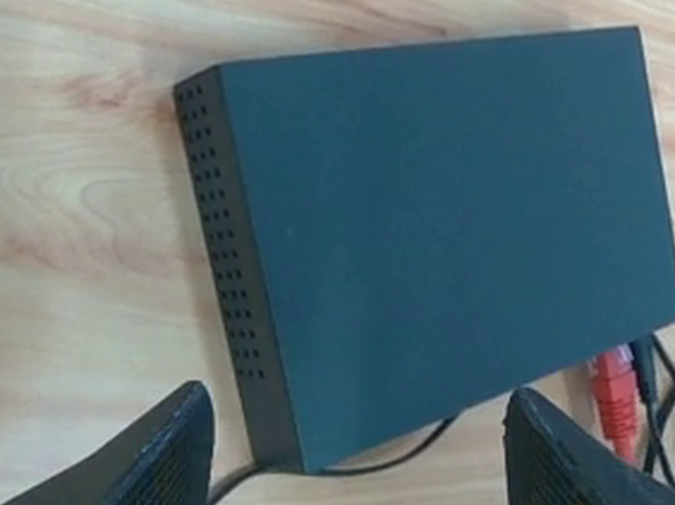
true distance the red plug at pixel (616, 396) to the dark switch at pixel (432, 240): 98 mm
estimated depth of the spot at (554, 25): 320 mm
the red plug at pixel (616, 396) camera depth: 301 mm
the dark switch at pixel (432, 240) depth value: 249 mm
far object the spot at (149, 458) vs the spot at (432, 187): The spot at (432, 187)
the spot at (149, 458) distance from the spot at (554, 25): 251 mm
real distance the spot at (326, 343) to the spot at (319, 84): 63 mm
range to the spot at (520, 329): 266 mm
